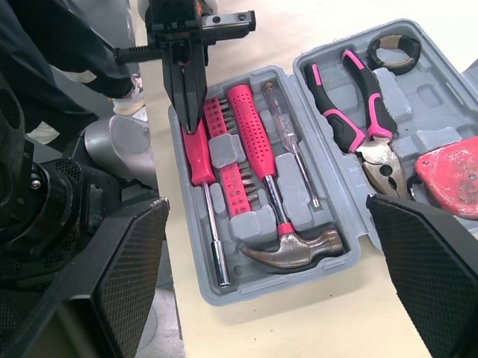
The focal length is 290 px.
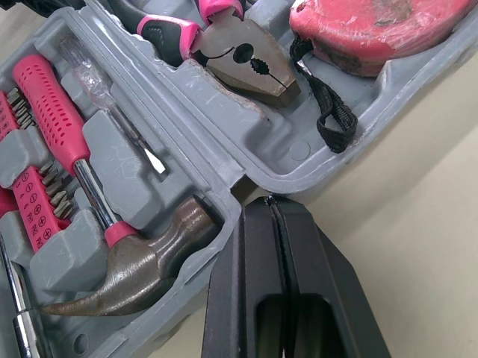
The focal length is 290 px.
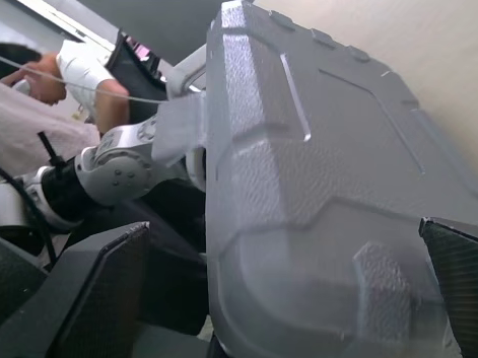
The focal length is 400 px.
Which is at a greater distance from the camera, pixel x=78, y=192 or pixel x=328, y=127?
That would be pixel x=78, y=192.
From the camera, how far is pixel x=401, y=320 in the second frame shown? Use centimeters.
Roughly 8.7 cm.
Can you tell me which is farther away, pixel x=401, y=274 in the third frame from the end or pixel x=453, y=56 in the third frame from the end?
Pixel x=453, y=56 in the third frame from the end, it's more distant.
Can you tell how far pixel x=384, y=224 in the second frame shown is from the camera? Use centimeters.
Depth: 9.8 cm.
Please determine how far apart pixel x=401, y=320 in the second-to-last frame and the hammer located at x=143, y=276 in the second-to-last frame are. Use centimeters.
~8.5 cm
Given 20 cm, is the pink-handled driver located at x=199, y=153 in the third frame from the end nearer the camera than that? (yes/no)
No.
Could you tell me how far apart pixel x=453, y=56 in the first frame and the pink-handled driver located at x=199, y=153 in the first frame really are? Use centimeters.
It comes to 25.3 cm.
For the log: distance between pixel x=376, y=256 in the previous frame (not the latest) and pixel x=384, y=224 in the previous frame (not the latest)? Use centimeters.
About 1.1 cm apart.
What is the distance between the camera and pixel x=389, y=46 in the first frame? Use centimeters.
Depth: 28.0 cm.
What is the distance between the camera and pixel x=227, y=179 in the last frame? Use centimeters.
Maybe 11.3 cm.
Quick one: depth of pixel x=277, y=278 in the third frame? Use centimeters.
It's roughly 8.5 cm from the lens.
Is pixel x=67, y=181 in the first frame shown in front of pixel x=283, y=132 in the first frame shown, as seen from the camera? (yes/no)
No.
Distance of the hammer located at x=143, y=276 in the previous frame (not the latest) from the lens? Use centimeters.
The depth is 10.6 cm.
